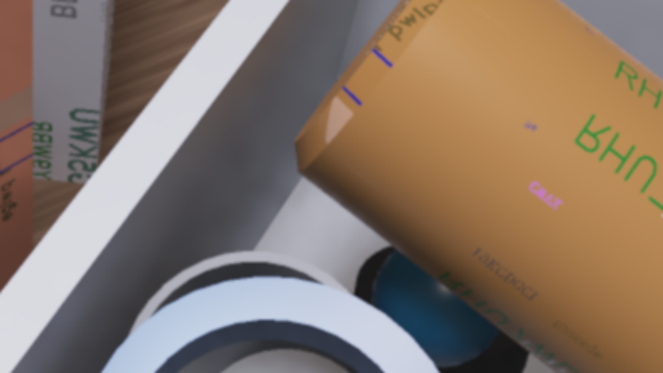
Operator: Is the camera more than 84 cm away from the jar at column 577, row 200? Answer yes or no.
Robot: No.
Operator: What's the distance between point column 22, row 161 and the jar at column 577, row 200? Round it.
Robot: 14 cm.
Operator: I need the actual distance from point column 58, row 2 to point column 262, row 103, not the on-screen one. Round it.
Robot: 9 cm.
